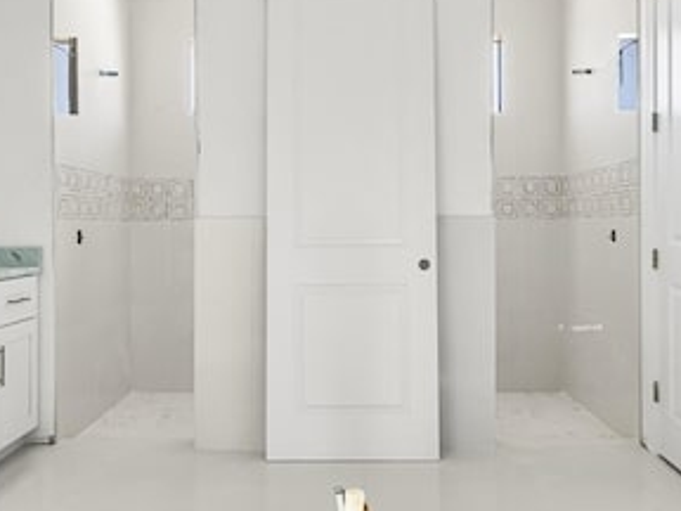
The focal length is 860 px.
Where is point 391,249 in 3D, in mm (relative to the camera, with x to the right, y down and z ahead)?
(225, -29, 3797)

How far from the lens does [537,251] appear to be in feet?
17.8

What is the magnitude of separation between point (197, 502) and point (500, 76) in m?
3.36

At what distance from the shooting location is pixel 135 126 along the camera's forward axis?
5496 millimetres

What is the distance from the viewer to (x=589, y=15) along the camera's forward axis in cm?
485

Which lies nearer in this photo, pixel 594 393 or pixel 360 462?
pixel 360 462

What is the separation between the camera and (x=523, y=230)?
17.8 feet

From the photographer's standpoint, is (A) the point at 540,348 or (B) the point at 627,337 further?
(A) the point at 540,348

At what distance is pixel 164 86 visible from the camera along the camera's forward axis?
18.0 ft

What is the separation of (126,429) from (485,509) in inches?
83.2

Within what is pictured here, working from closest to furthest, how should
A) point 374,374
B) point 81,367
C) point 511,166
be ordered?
point 374,374, point 81,367, point 511,166

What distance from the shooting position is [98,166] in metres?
4.81

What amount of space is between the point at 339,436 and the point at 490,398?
2.33ft

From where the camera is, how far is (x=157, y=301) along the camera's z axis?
5.51 meters

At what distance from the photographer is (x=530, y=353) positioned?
5.44 m

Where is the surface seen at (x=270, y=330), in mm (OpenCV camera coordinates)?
(-307, 326, 3818)

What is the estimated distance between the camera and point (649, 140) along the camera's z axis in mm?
3850

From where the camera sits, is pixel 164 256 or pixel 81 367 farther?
pixel 164 256

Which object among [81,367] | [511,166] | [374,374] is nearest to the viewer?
[374,374]

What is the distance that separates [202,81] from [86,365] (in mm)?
1707

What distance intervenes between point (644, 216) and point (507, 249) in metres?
1.51

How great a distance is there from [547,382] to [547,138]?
5.03 ft

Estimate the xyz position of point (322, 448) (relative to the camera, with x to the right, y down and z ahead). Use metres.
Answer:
(-0.08, 0.85, 3.83)
